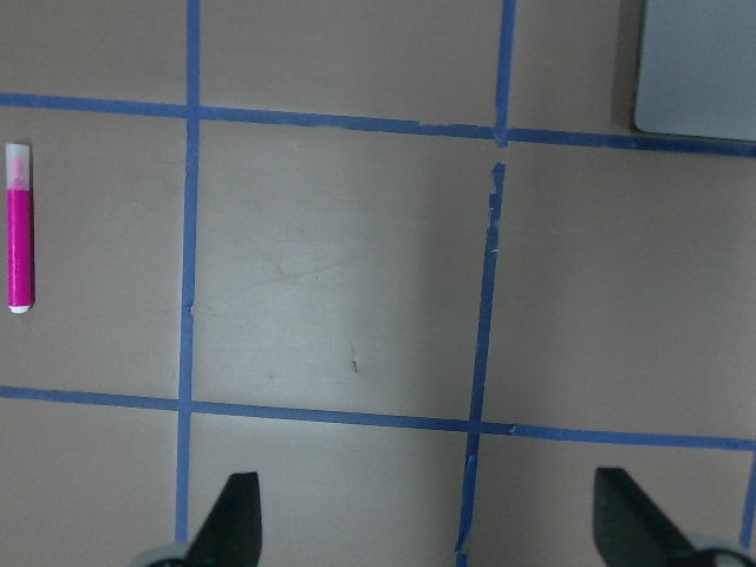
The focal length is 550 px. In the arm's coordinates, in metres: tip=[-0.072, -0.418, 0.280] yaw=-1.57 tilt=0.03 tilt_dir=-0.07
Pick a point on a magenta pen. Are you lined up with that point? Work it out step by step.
Magenta pen: at (17, 152)
Where the gripper would land: (398, 326)
Error right in the image ≈ -0.292 m
Error up in the image ≈ 0.146 m
Image right, in the arm's axes = (cos(yaw), sin(yaw)) = (cos(-1.57), sin(-1.57)) = (0.001, -1.000)
Image up, in the arm's axes = (-sin(yaw), cos(yaw)) = (1.000, 0.001)
Move = error right × image right + error up × image up = -0.292 × (0.001, -1.000) + 0.146 × (1.000, 0.001) = (0.146, 0.292) m
Goal = tip + move = (-0.072, -0.418) + (0.146, 0.292) = (0.074, -0.126) m
Distance to move = √(0.146² + 0.292²) = 0.326 m
Lined up (within 0.02 m)? 0.326 ≥ 0.02, so no
